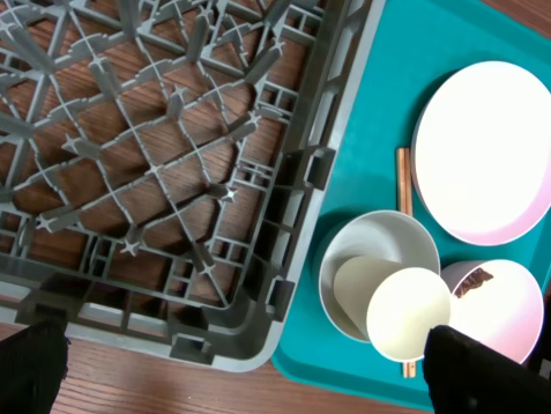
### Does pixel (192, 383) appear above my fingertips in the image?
no

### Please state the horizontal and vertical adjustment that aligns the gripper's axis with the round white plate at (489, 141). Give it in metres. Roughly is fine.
right by 0.26 m, then down by 0.04 m

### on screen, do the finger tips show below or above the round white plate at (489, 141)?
below

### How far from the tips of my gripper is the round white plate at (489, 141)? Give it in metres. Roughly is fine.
0.41 m

